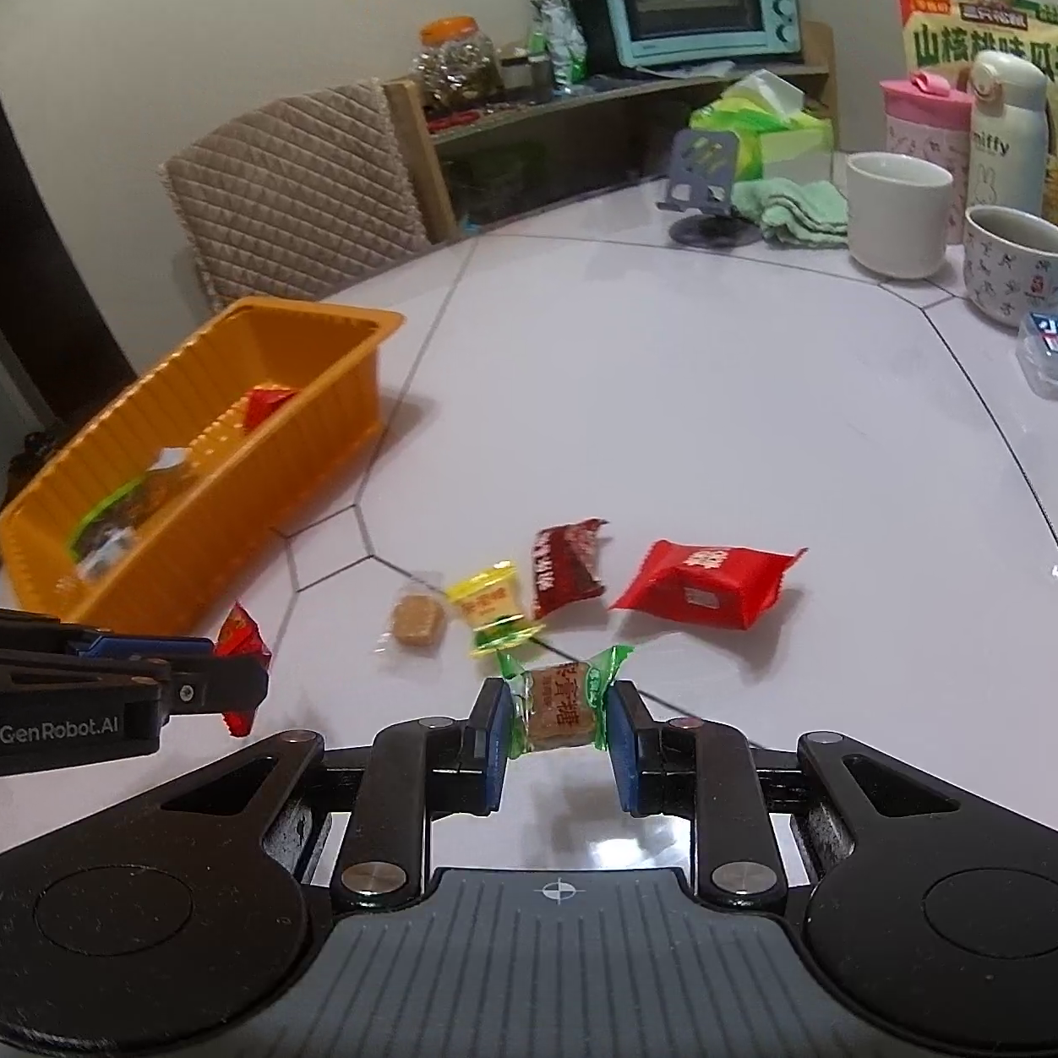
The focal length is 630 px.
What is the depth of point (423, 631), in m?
0.264
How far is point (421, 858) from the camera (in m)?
0.061
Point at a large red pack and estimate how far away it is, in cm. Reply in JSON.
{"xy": [711, 586], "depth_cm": 22.9}
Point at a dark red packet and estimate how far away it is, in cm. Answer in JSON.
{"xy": [566, 548], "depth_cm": 27.4}
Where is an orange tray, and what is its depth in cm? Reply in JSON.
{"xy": [252, 480], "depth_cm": 31.2}
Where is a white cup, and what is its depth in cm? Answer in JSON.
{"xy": [899, 198], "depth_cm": 34.9}
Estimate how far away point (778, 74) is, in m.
0.964
